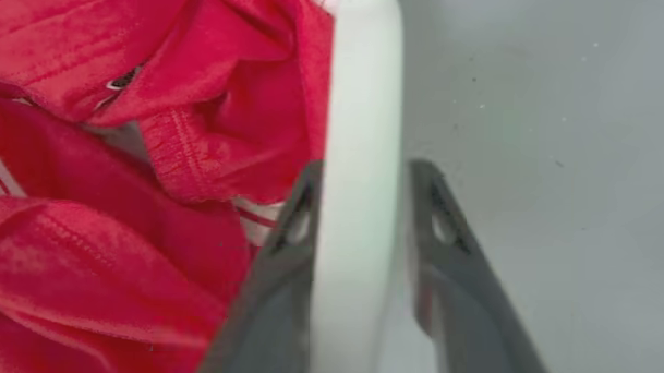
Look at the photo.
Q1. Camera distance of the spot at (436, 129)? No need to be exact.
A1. It's about 24cm away.

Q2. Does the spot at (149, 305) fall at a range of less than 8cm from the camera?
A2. Nope.

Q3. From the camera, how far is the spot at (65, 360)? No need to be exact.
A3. 17cm, roughly.

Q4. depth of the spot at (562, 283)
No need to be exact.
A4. 25cm or so.

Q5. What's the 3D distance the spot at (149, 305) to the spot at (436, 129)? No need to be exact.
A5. 14cm

